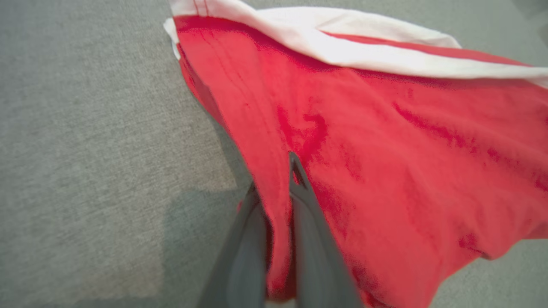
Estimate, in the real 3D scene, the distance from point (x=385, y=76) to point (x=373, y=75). 9 mm
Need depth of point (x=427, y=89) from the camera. 152 mm
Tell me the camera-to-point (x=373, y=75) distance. 144 mm
